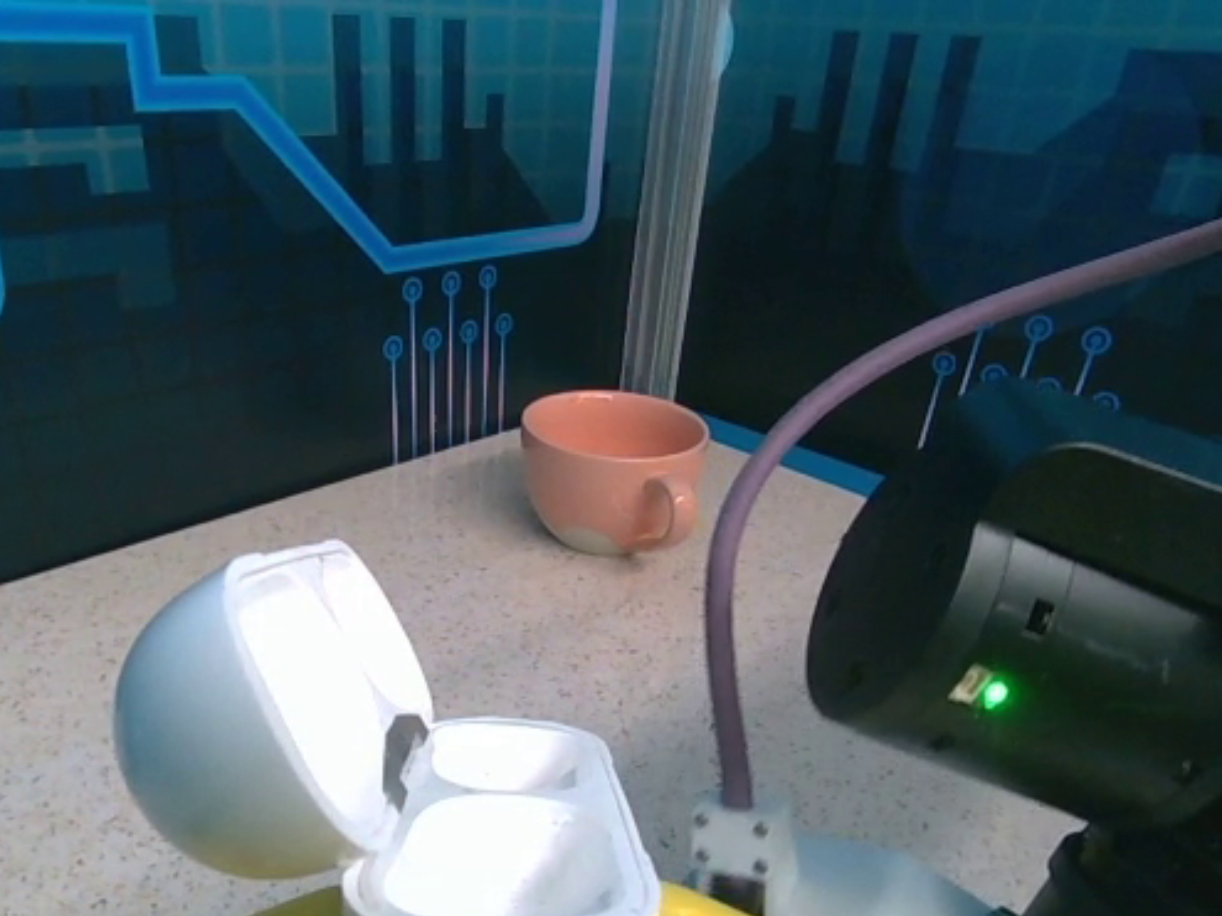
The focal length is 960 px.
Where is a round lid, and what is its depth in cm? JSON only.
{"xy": [270, 685], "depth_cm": 6.9}
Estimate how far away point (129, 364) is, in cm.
56.8
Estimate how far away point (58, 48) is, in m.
0.479
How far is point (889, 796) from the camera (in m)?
0.427
